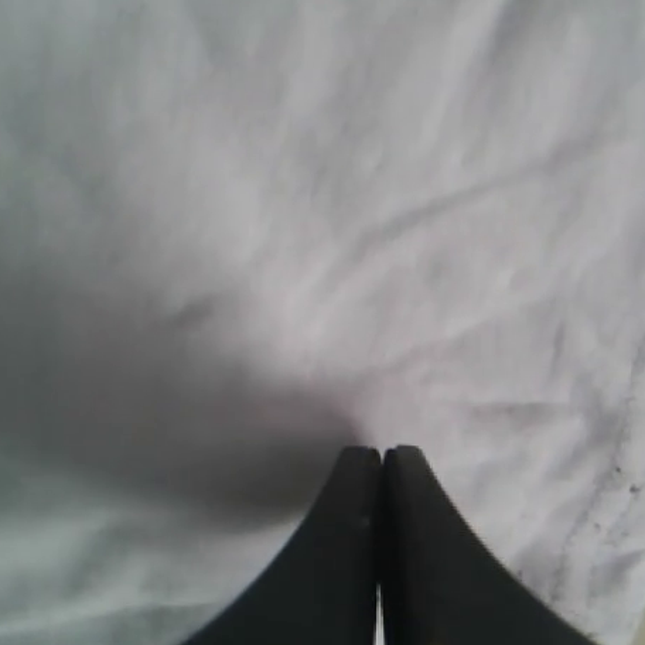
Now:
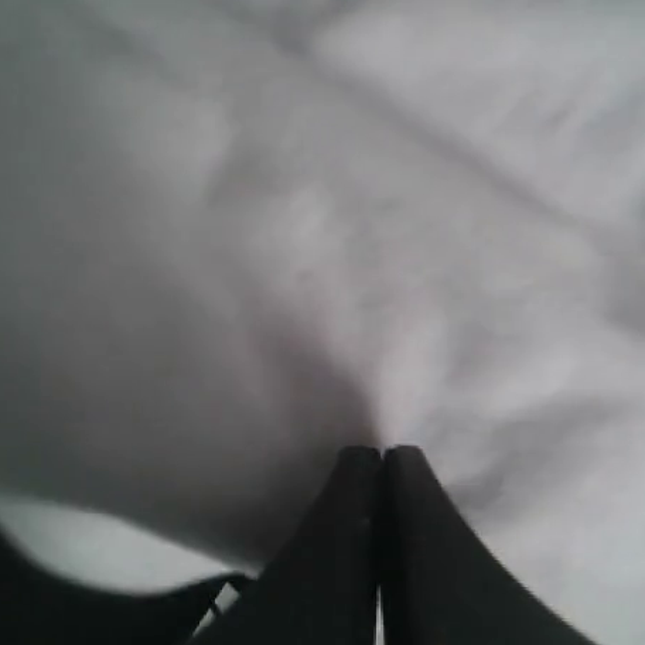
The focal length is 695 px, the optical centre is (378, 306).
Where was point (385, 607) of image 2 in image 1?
on the gripper
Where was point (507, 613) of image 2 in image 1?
on the gripper
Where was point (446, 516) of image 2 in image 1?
on the gripper
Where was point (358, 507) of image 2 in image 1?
on the gripper
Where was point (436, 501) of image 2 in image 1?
on the gripper
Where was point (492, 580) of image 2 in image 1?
on the gripper
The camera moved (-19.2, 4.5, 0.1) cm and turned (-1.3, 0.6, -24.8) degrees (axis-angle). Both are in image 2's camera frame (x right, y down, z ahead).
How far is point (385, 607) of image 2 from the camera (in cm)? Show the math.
Match in image 1: it moves with the camera, so can't triangulate
Depth by eye ≈ 10.4 cm
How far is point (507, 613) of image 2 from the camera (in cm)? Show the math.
Match in image 1: it moves with the camera, so can't triangulate
Depth by eye ≈ 7.1 cm
